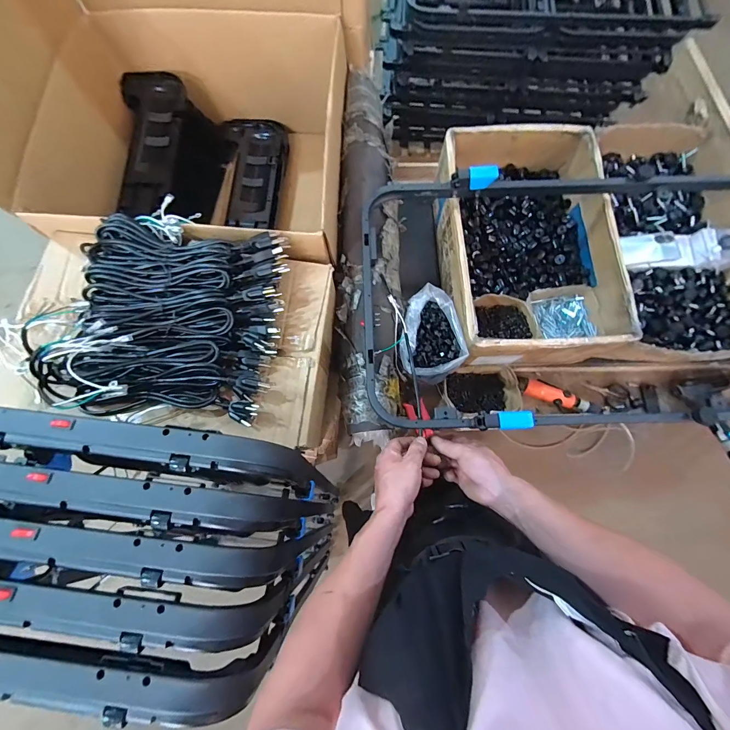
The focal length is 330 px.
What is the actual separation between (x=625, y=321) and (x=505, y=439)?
2.886ft

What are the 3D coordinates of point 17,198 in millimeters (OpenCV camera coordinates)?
(-651, -312, 627)

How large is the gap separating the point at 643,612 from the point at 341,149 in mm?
955

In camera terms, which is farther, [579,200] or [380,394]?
[579,200]

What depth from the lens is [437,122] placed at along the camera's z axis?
1.777 meters

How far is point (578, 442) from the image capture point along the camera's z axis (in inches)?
52.96

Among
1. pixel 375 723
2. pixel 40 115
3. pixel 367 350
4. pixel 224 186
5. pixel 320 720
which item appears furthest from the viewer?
pixel 224 186

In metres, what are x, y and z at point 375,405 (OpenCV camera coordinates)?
(0.019, 0.072, 0.590)

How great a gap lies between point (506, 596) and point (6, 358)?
2.683 feet

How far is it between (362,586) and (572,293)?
78.9cm

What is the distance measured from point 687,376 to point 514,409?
0.539 meters

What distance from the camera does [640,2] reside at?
1.539 metres

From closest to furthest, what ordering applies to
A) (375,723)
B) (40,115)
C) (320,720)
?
1. (375,723)
2. (320,720)
3. (40,115)

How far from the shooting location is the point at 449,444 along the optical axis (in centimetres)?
57.1

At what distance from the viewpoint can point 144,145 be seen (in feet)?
2.639

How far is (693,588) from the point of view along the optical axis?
36.7 cm

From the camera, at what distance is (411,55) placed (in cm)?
128.5

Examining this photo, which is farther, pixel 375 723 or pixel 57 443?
pixel 57 443

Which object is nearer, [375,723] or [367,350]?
[375,723]

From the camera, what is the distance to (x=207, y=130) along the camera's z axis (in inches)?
34.74

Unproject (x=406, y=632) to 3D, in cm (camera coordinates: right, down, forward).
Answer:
(4.3, 27.3, 34.0)

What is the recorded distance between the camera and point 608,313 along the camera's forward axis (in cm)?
73.0

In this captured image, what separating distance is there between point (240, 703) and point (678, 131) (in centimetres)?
148.9
